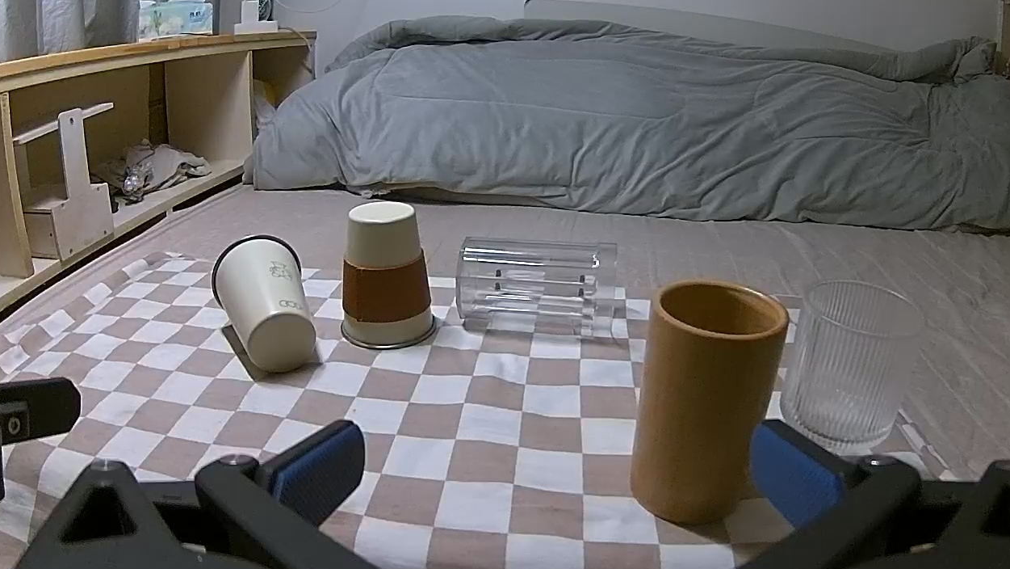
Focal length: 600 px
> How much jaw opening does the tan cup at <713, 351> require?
~64 mm
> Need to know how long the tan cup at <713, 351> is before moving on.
~134 mm
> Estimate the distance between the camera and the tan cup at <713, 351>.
~267 mm
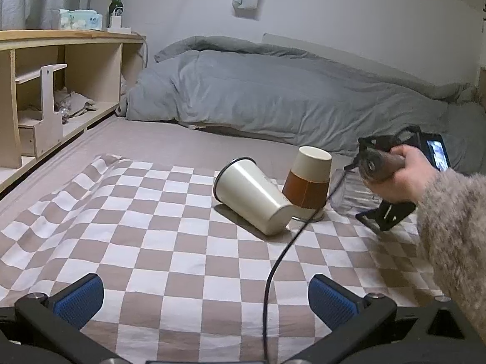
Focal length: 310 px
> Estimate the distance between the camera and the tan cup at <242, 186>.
~437 mm
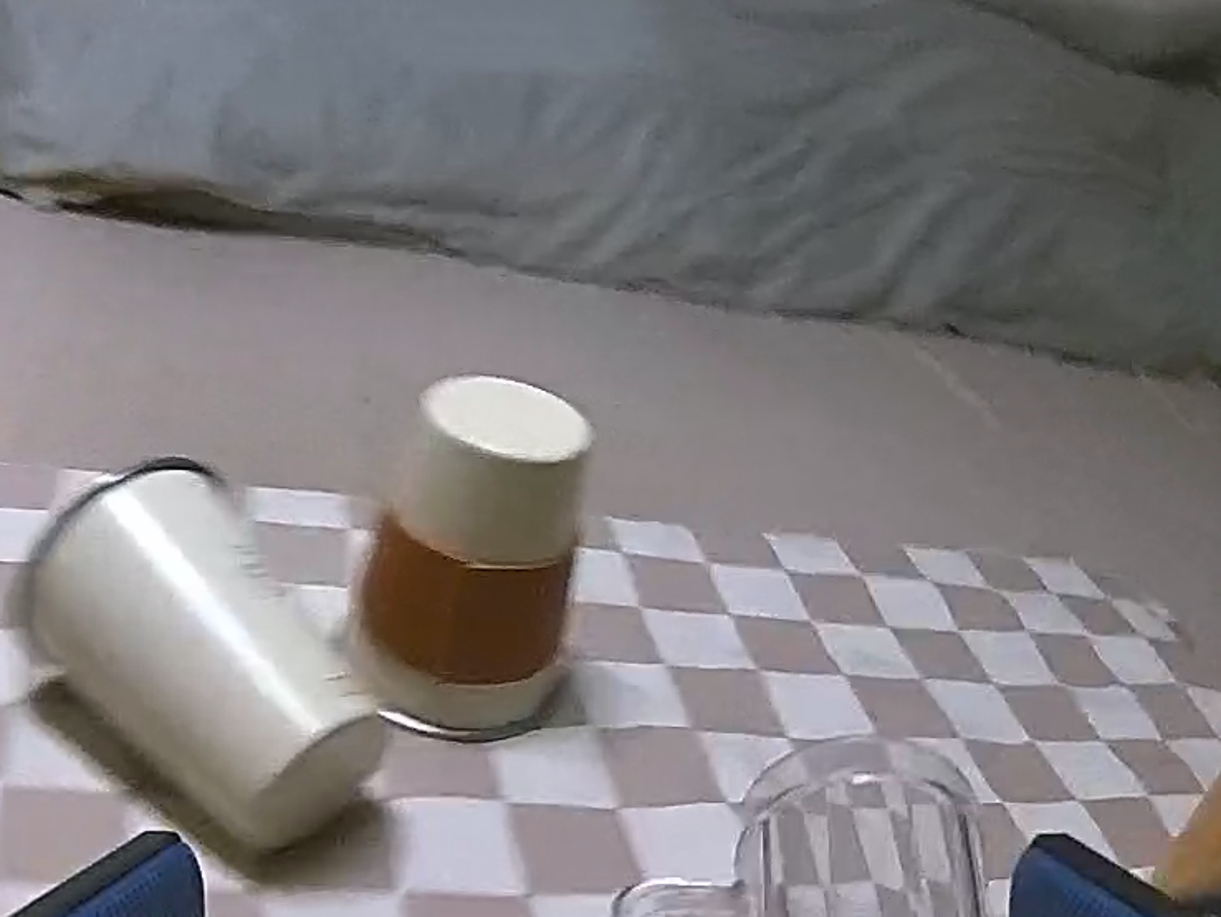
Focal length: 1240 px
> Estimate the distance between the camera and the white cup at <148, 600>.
~338 mm
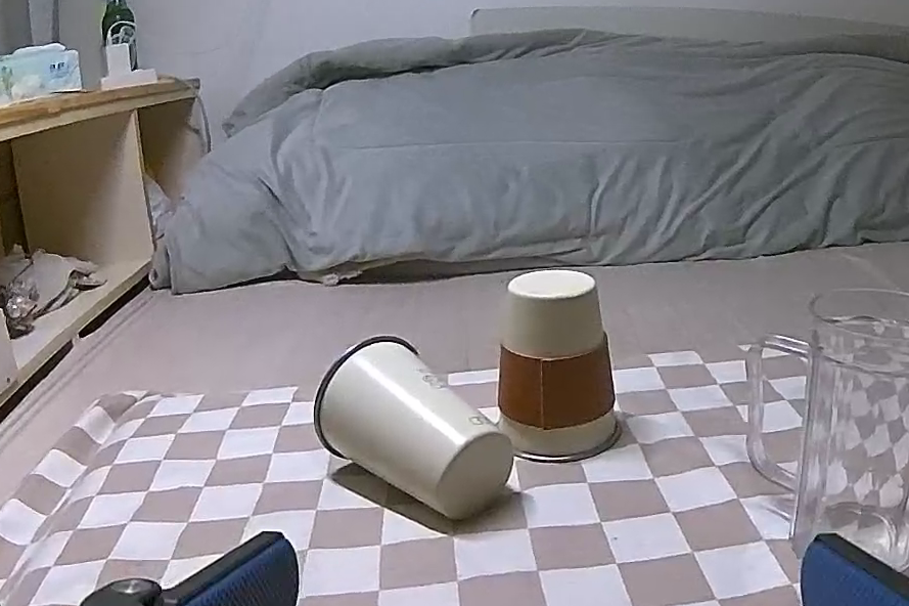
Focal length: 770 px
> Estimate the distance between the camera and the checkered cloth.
~349 mm
